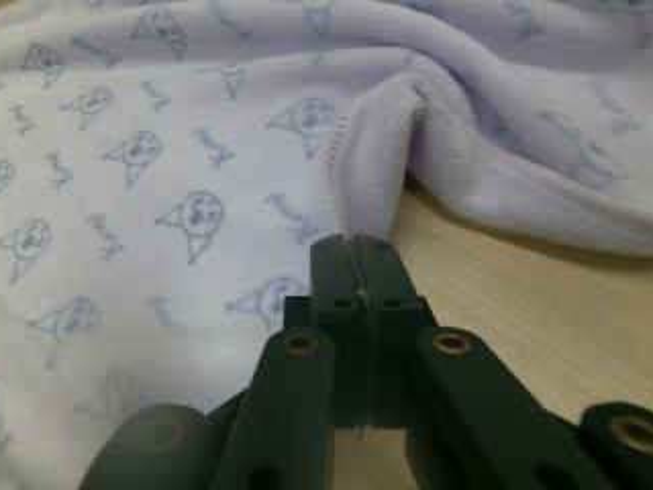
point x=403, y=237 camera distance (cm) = 15.3
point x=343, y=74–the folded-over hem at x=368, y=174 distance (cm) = 5.8
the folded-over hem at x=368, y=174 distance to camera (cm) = 14.2
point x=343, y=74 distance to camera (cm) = 17.7
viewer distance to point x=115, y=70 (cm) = 21.2
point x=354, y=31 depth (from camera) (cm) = 18.1
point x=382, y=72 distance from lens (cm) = 17.3
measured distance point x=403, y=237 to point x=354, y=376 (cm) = 8.0
